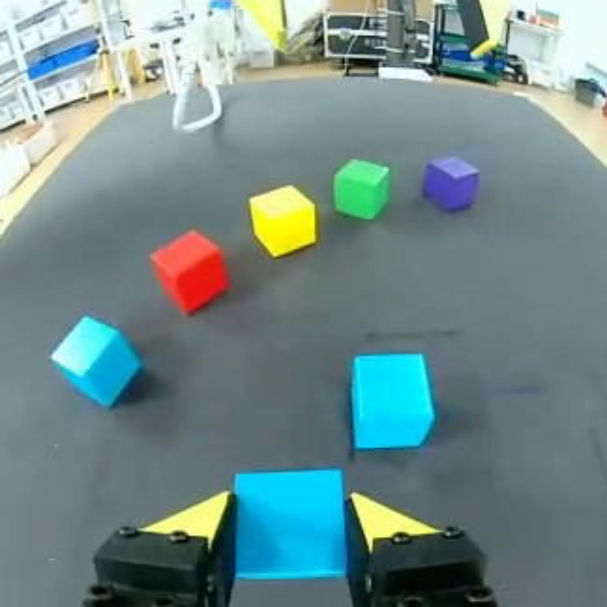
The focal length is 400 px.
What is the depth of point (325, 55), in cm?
287.9
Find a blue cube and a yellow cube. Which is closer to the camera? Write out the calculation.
Blue cube: at (390, 383), depth: about 15.6 cm
Yellow cube: at (281, 214), depth: about 22.6 cm
Comparison: 15.6 < 22.6
Closer to the camera: blue cube
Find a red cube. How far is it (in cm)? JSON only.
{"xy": [190, 266], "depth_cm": 20.3}
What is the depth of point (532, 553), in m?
0.135
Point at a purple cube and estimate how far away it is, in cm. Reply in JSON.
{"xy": [452, 180], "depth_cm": 25.2}
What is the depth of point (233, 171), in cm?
31.8
